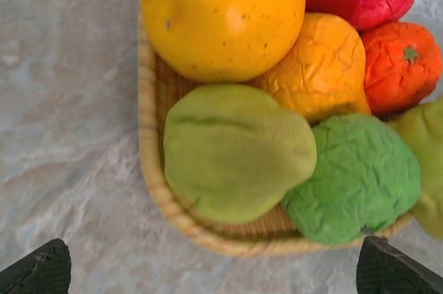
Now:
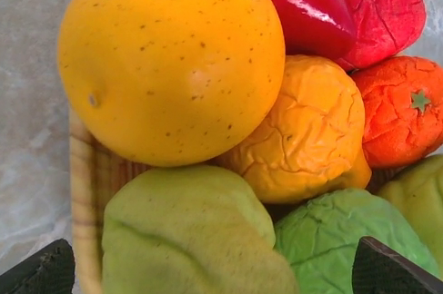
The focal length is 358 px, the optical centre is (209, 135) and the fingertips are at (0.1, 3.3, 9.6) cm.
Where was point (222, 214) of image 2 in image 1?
[260, 102]
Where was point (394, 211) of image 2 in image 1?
[387, 127]
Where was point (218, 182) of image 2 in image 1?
[255, 89]
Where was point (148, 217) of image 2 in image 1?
[205, 108]
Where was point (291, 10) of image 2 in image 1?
out of view
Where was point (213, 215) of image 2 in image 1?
[254, 102]
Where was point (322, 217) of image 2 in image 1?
[331, 125]
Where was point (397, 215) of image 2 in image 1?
[389, 128]
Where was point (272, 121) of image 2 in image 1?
[294, 55]
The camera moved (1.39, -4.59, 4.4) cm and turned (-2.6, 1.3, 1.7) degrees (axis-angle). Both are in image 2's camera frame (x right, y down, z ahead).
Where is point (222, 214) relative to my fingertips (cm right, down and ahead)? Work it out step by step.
Match in image 1: (260, 102)
Lens distortion: small
Without the rotation = (260, 102) rotated by (2.6, -1.3, -1.7) degrees = (251, 84)
Disparity in y = 84 - 214 = -130 px
Pixels from centre = 84 - 135 = -51 px
Depth = (focal length * move down - pixels from centre * move ahead) / disparity = (358 * (-4.59) - (-51) * 4.4) / (-130) = (-1643.22 - (-224.4)) / (-130) = -1418.82 / (-130) = 10.9 cm
Right of the camera = (x - centre x) * depth / focal length = (222 - 209) * 10.9 / 358 = 0.4 cm
Down from the camera = (y - centre y) * depth / focal length = (214 - 135) * 10.9 / 358 = 2.4 cm
From the fingertips = (right, down, depth) - fingertips = (0.4, 2.4, 10.9) - (0.1, 3.3, 9.6) = (0.3, -0.9, 1.3) cm
Between the fingers? no
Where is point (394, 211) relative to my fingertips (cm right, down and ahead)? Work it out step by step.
Match in image 1: (387, 127)
Lens distortion: small
Without the rotation = (387, 127) rotated by (2.6, -1.3, -1.7) degrees = (377, 106)
Disparity in y = 106 - 211 = -105 px
Pixels from centre = 106 - 135 = -29 px
Depth = (focal length * move down - pixels from centre * move ahead) / disparity = (358 * (-4.59) - (-29) * 4.4) / (-105) = (-1643.22 - (-127.6)) / (-105) = -1515.62 / (-105) = 14.4 cm
Right of the camera = (x - centre x) * depth / focal length = (394 - 209) * 14.4 / 358 = 7.4 cm
Down from the camera = (y - centre y) * depth / focal length = (211 - 135) * 14.4 / 358 = 3.1 cm
From the fingertips = (right, down, depth) - fingertips = (7.4, 3.1, 14.4) - (0.1, 3.3, 9.6) = (7.3, -0.2, 4.8) cm
Between the fingers? no
